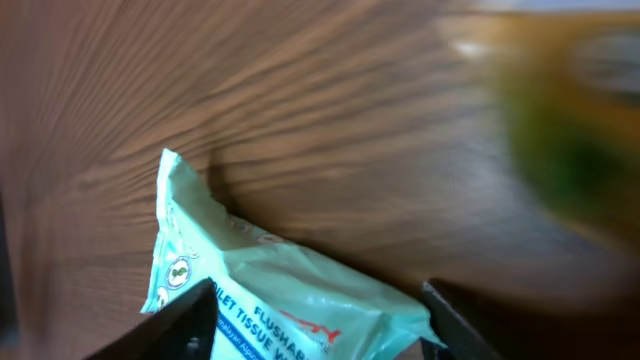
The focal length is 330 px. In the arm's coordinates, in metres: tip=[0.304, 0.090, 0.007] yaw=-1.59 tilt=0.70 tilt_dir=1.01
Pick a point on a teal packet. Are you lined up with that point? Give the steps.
Teal packet: pixel (307, 310)
Spot straight below the gripper: (329, 289)
Gap right in the picture ~ -0.006 m
Gap up in the picture ~ -0.007 m
Picture right, in the arm's axes = (cos(yaw), sin(yaw)) = (cos(-1.59), sin(-1.59)) = (-0.019, -1.000)
Picture up, in the arm's axes = (-sin(yaw), cos(yaw)) = (1.000, -0.019)
Move = gap right * picture right + gap up * picture up = -0.006 * (-0.019, -1.000) + (-0.007) * (1.000, -0.019) = (-0.007, 0.006) m
Target = tip + move = (0.304, 0.090) + (-0.007, 0.006) = (0.297, 0.096) m
Distance to move = sqrt((-0.007)**2 + 0.006**2) = 0.009 m
Lined up (within 0.02 m)? 0.009 < 0.02, so yes
